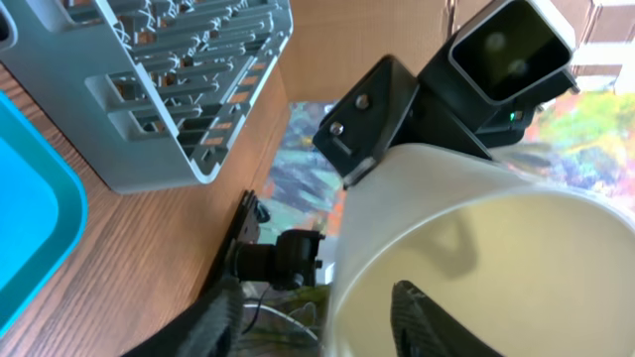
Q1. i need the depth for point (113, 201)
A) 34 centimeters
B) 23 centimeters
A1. A

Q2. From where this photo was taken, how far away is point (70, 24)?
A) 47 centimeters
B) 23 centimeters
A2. B

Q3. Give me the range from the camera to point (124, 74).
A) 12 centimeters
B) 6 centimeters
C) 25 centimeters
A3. C

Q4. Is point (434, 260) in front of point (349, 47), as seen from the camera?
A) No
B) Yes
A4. B

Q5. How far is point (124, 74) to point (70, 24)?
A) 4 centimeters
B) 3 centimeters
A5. A

